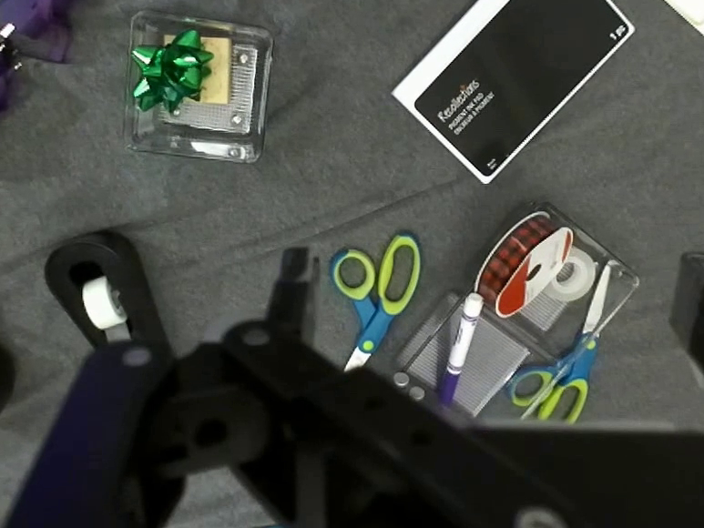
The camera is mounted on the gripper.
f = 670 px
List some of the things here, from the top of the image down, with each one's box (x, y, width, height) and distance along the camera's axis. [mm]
1. clear plastic tray: [124, 11, 149, 152], 555 mm
2. green gift bow: [132, 30, 82, 82], 492 mm
3. wooden block: [165, 35, 66, 70], 534 mm
4. clear plastic tray: [393, 204, 246, 214], 676 mm
5. red plaid ribbon spool: [476, 212, 97, 105], 582 mm
6. green and blue scissors: [330, 232, 92, 139], 653 mm
7. white ribbon spool: [545, 248, 52, 54], 658 mm
8. green and blue scissors: [505, 260, 112, 163], 697 mm
9. purple marker: [439, 293, 45, 113], 603 mm

